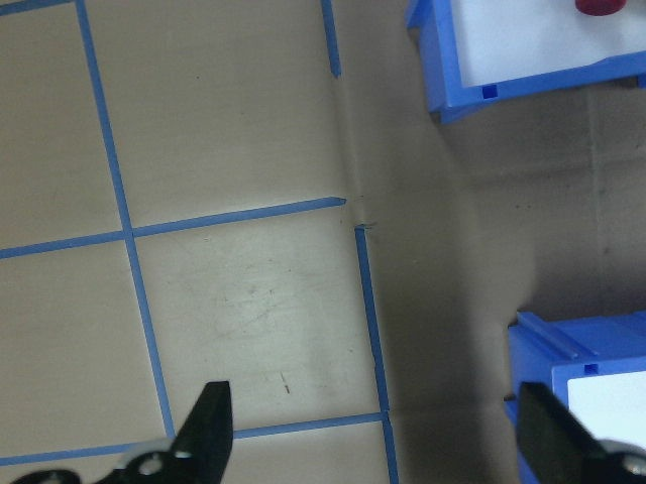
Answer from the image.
### What is the distance between the camera and point (188,388)? A rough figure will do.
0.52m

### What depth does the camera see point (271,152) at? A rough figure will do.
0.48m

### How far does the camera sit from point (64,51)? A rough figure will do.
0.48m

### What distance separates point (369,378) from point (198,143)? A rough figure will do.
0.31m

### Taking 1.1m as the threshold, is point (198,143) beyond it from the camera? Answer yes or no.
No

### From the viewpoint of this shot, is point (180,192) under 0.2m away? Answer yes or no.
No

### Is point (550,179) less than 0.2m away from where the picture was taken? Answer yes or no.
No

### Give the depth of point (369,378) relative to the camera. A rough figure will do.
0.51m

